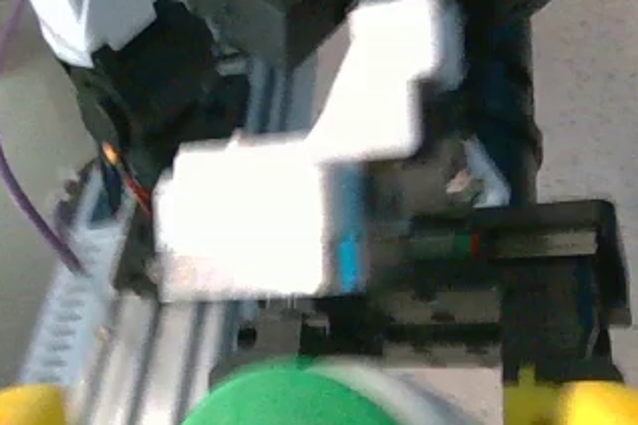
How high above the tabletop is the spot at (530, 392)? 234 mm
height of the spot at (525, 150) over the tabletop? 227 mm
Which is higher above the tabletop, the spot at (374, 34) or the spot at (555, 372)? the spot at (374, 34)
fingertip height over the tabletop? 313 mm
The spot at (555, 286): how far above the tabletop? 238 mm
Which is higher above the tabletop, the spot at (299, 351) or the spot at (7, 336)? the spot at (299, 351)
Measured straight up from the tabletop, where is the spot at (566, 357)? 237 mm
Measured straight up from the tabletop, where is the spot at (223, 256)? 290 mm
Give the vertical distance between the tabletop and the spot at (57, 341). 0 mm
